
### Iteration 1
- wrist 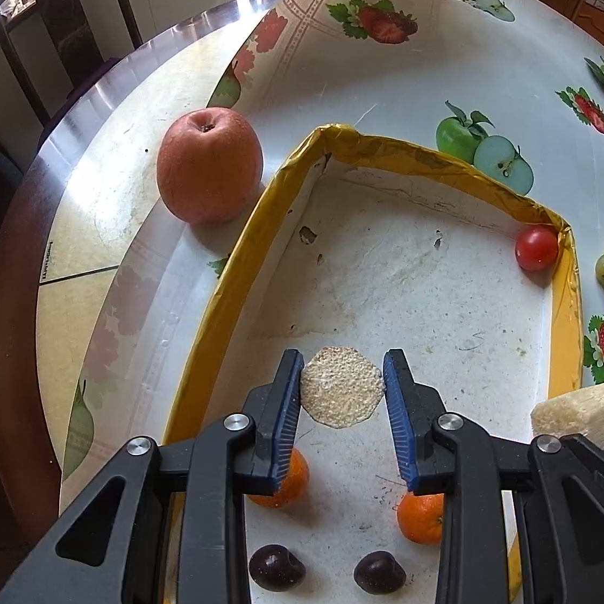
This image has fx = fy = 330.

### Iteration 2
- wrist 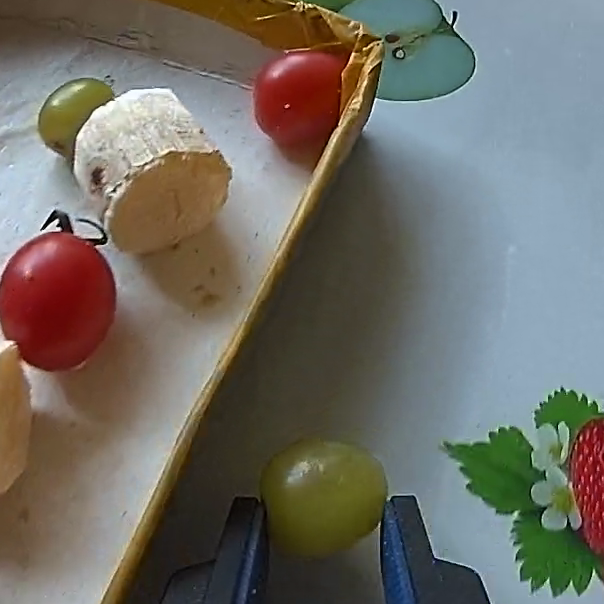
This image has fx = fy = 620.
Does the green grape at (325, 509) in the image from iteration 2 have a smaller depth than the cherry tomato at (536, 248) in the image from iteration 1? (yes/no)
Yes
